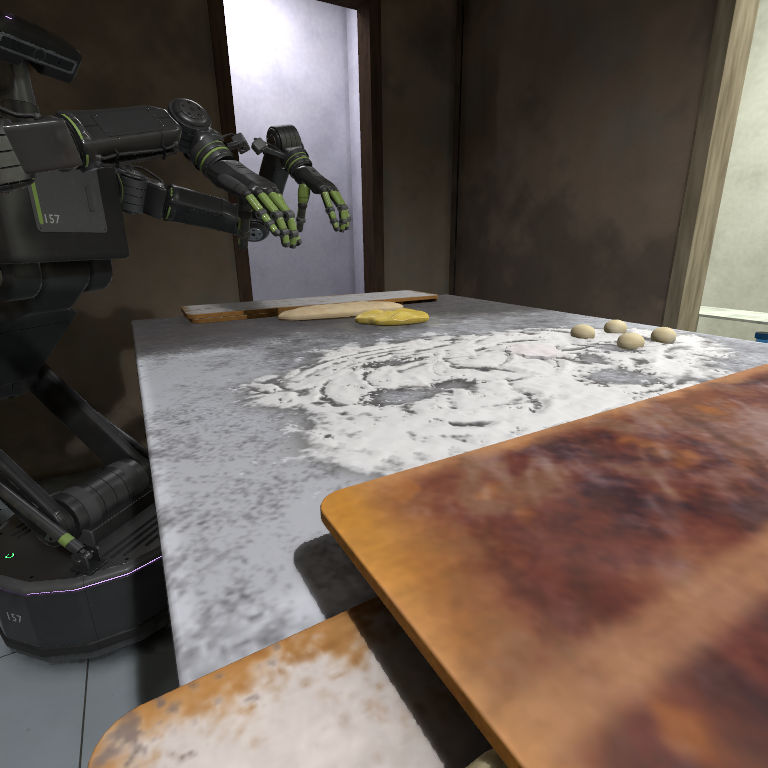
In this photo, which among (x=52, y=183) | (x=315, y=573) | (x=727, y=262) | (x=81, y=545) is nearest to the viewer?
(x=315, y=573)

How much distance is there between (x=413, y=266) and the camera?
2490 millimetres

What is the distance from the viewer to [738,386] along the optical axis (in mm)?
339

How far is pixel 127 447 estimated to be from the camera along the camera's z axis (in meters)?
1.27

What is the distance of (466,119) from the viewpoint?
2.29 metres

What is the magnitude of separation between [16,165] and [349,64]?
3148 millimetres

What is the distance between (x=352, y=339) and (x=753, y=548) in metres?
0.62

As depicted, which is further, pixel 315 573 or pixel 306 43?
pixel 306 43

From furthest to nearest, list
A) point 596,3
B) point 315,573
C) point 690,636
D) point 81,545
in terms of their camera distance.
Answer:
1. point 596,3
2. point 81,545
3. point 315,573
4. point 690,636

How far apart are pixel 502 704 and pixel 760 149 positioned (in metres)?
3.63

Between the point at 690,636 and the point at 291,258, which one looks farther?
the point at 291,258

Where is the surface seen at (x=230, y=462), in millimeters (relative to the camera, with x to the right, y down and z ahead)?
(-111, 57, 329)

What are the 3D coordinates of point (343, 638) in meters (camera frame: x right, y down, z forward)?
(-0.014, 0.090, 0.161)

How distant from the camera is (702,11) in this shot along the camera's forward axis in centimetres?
135.5

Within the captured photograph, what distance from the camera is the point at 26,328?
104.7 centimetres

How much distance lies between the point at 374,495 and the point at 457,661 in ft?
0.28

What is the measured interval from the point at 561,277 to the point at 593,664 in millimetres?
2027

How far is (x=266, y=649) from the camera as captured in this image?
157 millimetres

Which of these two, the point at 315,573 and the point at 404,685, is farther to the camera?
the point at 315,573

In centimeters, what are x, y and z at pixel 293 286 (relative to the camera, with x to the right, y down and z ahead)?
(-66.0, -71.1, 330.9)

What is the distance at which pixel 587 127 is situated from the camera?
173.2 cm

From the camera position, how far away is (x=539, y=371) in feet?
1.75

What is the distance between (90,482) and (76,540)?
0.565 feet
